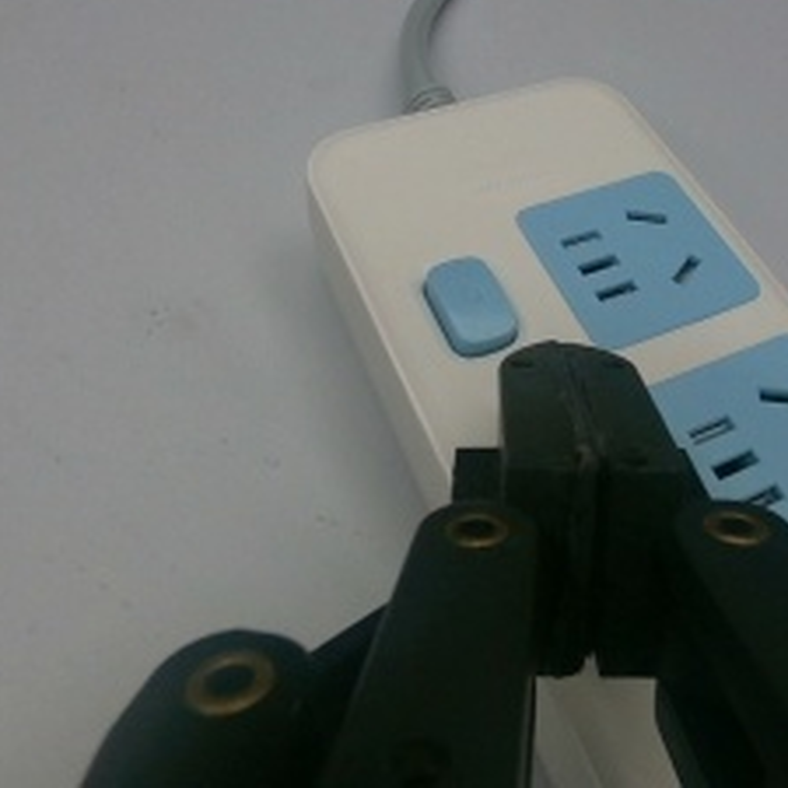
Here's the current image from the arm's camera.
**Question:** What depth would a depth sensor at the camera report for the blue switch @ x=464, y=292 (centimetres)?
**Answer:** 12.5

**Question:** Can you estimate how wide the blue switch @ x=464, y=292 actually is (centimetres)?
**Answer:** 1.2

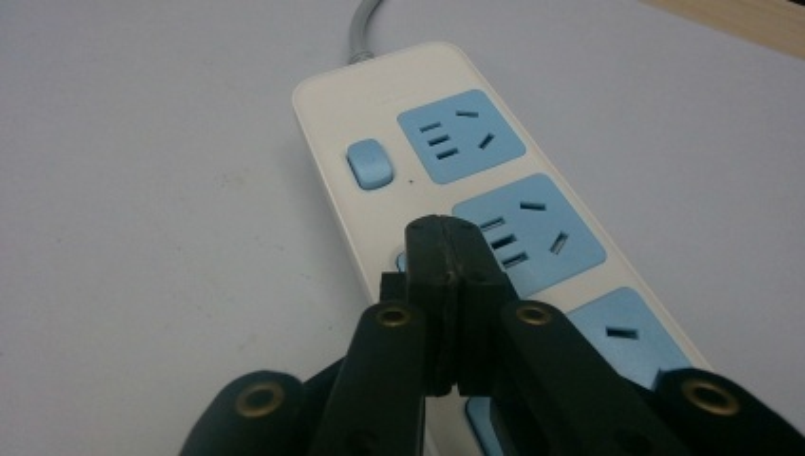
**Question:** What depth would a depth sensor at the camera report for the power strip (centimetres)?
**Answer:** 13.6

